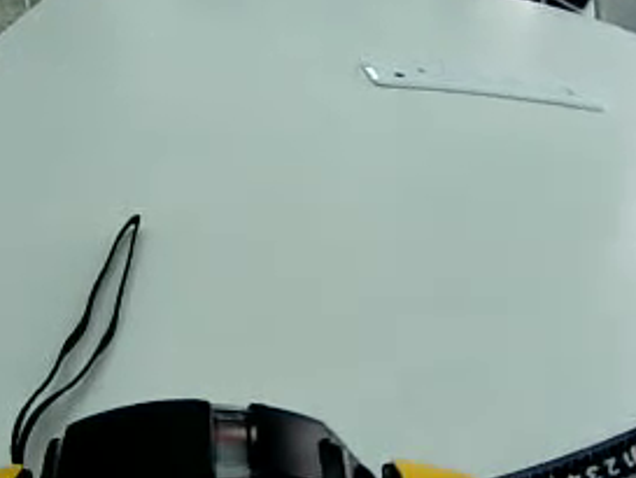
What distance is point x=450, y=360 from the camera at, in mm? 220 millimetres
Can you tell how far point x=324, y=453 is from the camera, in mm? 99 millimetres
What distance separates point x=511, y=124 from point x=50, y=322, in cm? 40.6 centimetres
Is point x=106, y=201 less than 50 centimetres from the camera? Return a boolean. true
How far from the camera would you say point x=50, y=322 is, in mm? 205 millimetres
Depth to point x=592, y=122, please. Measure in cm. 47.2 centimetres
